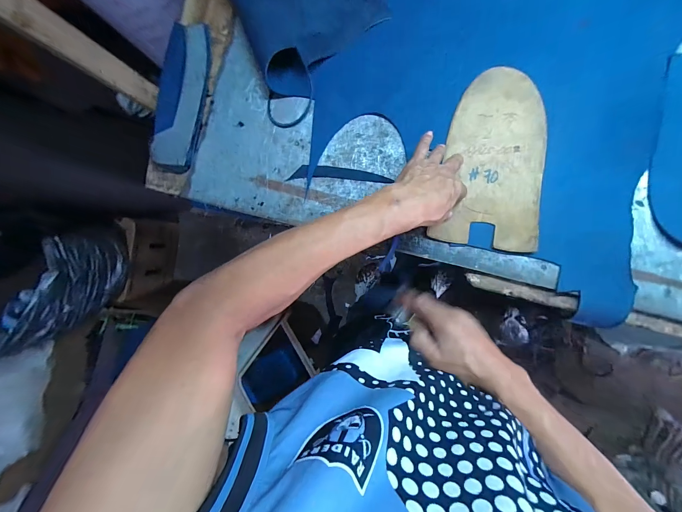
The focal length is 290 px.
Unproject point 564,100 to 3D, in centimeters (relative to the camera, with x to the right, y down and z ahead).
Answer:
(33.3, -23.1, 43.5)

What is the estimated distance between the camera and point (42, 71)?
0.918m

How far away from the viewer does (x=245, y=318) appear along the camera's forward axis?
0.252 metres

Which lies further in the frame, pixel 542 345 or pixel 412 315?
pixel 542 345

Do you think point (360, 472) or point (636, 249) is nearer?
point (360, 472)

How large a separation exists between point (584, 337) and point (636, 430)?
44.7 cm

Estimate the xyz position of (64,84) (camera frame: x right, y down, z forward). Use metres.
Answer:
(-0.921, -0.572, 0.971)

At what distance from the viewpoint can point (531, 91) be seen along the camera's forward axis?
0.424 metres

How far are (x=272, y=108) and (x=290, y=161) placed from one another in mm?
91

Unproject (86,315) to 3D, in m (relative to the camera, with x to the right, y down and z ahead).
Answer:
(-0.921, 0.217, 1.055)

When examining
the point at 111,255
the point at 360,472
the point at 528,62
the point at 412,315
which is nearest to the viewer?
the point at 360,472

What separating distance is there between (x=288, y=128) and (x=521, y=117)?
34.8 cm

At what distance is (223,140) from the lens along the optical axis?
467 millimetres

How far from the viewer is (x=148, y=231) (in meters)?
1.238

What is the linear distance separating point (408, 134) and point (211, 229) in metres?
1.212

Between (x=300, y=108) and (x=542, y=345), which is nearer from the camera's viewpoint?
(x=300, y=108)

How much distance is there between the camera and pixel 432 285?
1.222 m

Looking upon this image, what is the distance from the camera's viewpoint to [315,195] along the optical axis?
45.5cm

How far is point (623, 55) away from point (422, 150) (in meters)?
0.335

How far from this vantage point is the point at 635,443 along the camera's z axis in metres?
1.197

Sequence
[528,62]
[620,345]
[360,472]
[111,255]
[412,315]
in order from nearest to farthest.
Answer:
[360,472] < [412,315] < [528,62] < [111,255] < [620,345]

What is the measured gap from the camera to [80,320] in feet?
3.426

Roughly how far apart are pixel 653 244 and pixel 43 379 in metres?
1.776
